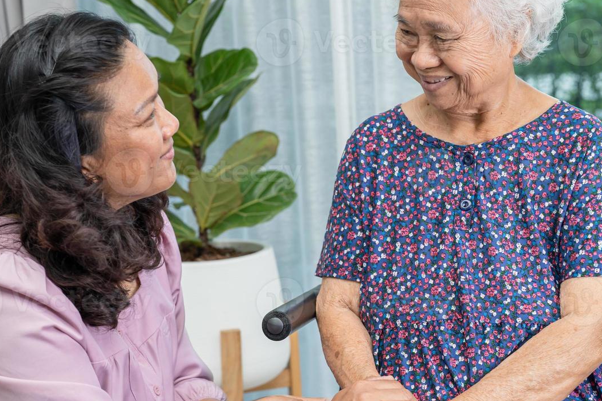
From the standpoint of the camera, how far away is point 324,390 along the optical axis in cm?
279

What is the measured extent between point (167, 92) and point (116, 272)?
3.57 feet

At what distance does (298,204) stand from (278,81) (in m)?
0.42

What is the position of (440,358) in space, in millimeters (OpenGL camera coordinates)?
(256, -289, -1460)

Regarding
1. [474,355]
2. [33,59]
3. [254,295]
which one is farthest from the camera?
[254,295]

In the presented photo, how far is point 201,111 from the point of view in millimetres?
2324

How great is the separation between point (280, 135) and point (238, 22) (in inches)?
16.0

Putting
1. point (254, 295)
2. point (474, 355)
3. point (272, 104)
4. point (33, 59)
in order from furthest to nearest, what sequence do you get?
point (272, 104), point (254, 295), point (474, 355), point (33, 59)

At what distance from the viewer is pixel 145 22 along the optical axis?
2.26m

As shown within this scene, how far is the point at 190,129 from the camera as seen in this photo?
2310mm

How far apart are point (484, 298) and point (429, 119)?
38 centimetres

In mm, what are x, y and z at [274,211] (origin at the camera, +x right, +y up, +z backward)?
(-76, -33, -2300)

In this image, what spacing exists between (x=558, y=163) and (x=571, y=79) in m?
1.16

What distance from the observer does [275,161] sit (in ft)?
8.92

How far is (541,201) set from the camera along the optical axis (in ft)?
4.80

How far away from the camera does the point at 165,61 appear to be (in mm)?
2219

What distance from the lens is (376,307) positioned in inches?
60.2

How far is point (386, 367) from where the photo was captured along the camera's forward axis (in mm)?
1516

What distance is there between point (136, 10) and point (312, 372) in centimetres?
136

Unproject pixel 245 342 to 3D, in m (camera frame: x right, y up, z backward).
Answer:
(-0.16, -0.41, -2.29)

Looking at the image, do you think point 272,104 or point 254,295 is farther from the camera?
point 272,104

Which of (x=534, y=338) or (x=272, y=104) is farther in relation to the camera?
(x=272, y=104)

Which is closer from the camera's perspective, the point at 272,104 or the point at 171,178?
the point at 171,178
